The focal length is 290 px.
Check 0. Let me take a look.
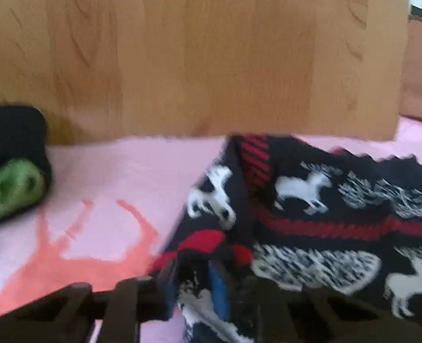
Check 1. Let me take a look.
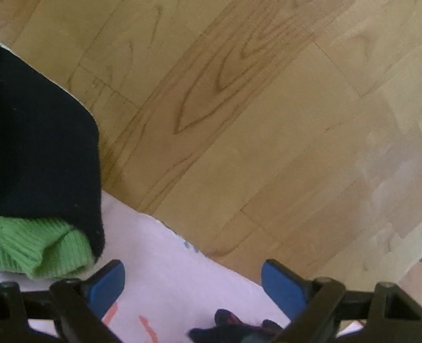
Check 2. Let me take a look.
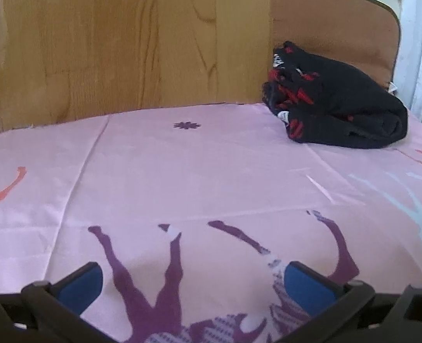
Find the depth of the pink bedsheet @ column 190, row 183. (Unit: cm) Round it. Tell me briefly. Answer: 24 centimetres or so.
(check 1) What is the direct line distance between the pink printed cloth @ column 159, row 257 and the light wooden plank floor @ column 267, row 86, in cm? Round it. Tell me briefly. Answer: roughly 22 centimetres
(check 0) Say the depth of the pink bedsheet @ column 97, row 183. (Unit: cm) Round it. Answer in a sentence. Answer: I'd estimate 28 centimetres.
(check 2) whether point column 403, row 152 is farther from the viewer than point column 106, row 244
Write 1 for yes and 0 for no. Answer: 1
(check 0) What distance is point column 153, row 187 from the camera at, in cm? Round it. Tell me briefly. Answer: 28 centimetres.
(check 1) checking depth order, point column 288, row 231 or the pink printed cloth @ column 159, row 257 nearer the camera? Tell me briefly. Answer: The pink printed cloth @ column 159, row 257, it seems.
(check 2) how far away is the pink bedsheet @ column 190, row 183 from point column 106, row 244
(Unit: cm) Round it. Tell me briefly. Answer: approx 9 centimetres
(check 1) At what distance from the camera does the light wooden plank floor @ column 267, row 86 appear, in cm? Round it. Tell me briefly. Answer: Estimated at 30 centimetres.
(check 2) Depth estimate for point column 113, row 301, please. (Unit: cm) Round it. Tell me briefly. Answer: 14 centimetres.
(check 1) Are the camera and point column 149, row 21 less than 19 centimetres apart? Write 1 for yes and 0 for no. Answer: 0
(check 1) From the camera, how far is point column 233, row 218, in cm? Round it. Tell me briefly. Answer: Estimated at 37 centimetres.
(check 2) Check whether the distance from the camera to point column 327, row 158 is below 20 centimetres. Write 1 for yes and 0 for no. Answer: 0
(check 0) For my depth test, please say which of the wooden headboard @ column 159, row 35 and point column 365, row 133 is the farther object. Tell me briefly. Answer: Probably point column 365, row 133.
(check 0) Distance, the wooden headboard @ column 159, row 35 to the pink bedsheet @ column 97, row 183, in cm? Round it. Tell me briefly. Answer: Around 19 centimetres, point to point.
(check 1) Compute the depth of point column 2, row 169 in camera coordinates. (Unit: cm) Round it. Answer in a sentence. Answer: The depth is 16 centimetres.
